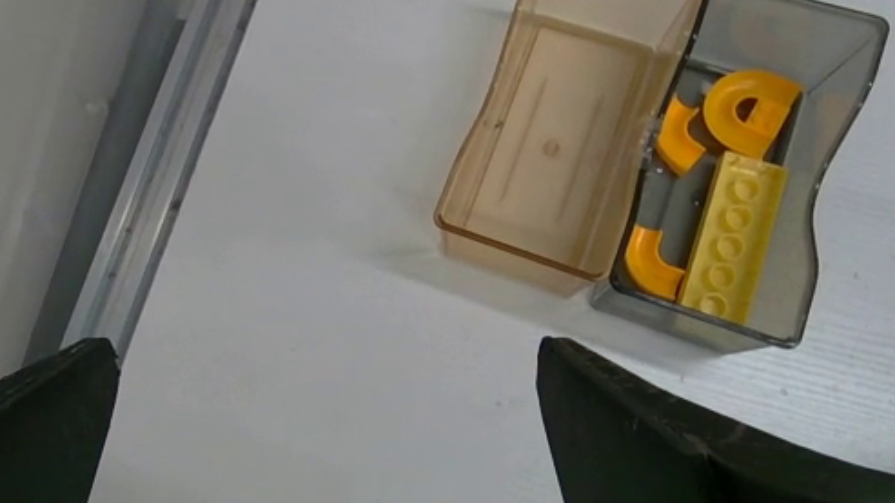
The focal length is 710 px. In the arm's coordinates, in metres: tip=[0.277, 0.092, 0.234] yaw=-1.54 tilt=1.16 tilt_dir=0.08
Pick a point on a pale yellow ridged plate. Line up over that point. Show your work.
Pale yellow ridged plate: at (734, 238)
Going straight down, the gripper lands at: (388, 422)
Error right in the image: about 0.175 m
Error up in the image: about 0.086 m
Image right, in the arm's axes = (cos(yaw), sin(yaw)) = (cos(-1.54), sin(-1.54)) = (0.031, -1.000)
Image up, in the arm's axes = (-sin(yaw), cos(yaw)) = (1.000, 0.031)
Move = error right * image right + error up * image up = 0.175 * (0.031, -1.000) + 0.086 * (1.000, 0.031) = (0.091, -0.172) m
Target = tip + move = (0.277, 0.092) + (0.091, -0.172) = (0.368, -0.080) m
Distance to move = sqrt(0.091^2 + (-0.172)^2) = 0.195 m
Already lined up (within 0.02 m)? 0.195 >= 0.02, so no
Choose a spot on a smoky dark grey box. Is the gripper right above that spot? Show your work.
Smoky dark grey box: at (825, 102)
Going straight down, the gripper lands at: (388, 422)
Error right in the image: about 0.220 m
Error up in the image: about 0.149 m
Image right, in the arm's axes = (cos(yaw), sin(yaw)) = (cos(-1.54), sin(-1.54)) = (0.031, -1.000)
Image up, in the arm's axes = (-sin(yaw), cos(yaw)) = (1.000, 0.031)
Move = error right * image right + error up * image up = 0.220 * (0.031, -1.000) + 0.149 * (1.000, 0.031) = (0.156, -0.215) m
Target = tip + move = (0.277, 0.092) + (0.156, -0.215) = (0.433, -0.123) m
Distance to move = sqrt(0.156^2 + (-0.215)^2) = 0.266 m
Lined up (within 0.02 m)? 0.266 >= 0.02, so no
